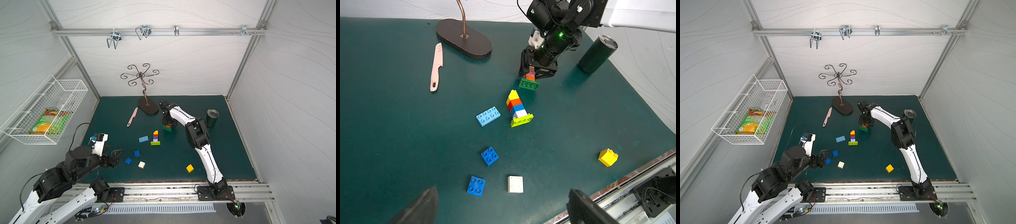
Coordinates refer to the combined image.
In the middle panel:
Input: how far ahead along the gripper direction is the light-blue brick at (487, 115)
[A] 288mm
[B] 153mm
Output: A
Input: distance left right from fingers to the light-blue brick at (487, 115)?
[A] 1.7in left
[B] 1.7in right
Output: A
